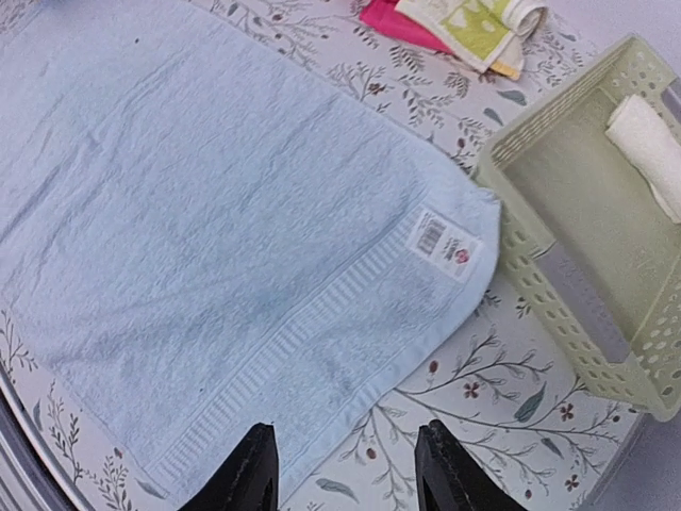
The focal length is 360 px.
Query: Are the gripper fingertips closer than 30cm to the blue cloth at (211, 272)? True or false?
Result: True.
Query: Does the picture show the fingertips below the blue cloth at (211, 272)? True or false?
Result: True.
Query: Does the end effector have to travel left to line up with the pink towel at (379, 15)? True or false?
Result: False.
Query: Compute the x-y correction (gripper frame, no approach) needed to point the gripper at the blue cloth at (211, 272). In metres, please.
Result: 0.091m left, 0.026m down.
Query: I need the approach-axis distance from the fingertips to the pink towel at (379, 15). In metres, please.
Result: 0.300m.
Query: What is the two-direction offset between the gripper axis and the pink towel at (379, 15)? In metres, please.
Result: 0.035m right, 0.167m up.
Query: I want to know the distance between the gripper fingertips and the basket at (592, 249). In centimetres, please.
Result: 26.6cm.
